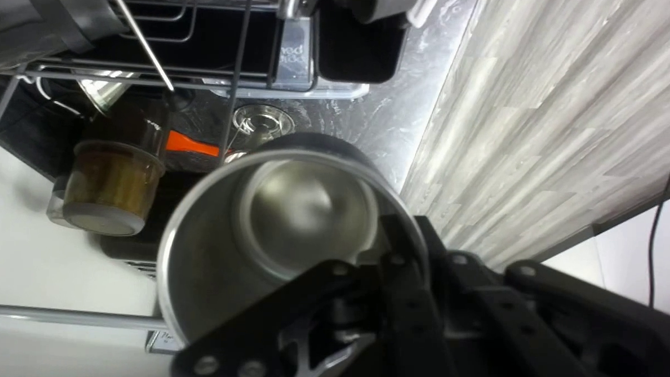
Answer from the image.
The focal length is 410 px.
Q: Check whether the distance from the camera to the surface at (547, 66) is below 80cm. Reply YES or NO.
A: NO
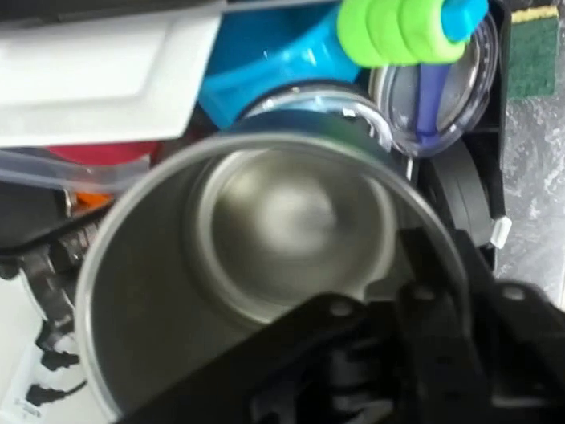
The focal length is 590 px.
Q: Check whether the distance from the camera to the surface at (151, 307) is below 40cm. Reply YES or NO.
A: YES
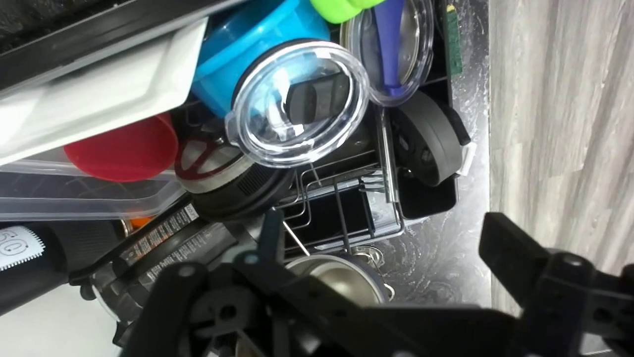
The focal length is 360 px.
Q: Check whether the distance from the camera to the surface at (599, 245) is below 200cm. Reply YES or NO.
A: NO
